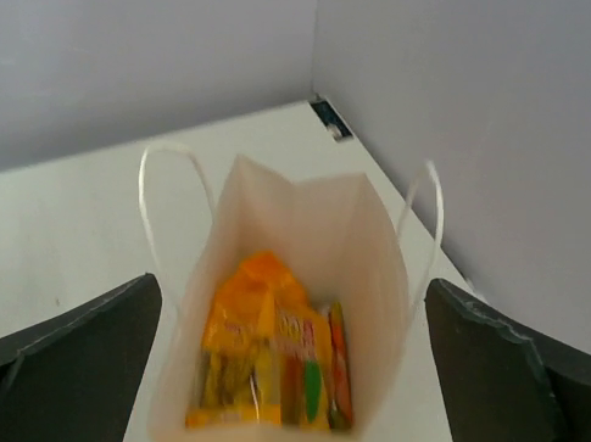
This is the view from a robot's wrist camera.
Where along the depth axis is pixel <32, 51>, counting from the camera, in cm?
Looks like 64.9cm.
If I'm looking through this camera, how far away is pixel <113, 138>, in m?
Maybe 0.801m.
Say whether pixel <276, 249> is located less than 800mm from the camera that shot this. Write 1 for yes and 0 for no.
1
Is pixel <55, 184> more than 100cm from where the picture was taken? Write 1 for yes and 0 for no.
0
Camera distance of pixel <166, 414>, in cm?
26.8cm from the camera.
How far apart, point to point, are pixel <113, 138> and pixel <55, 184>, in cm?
Roughly 13.5cm.
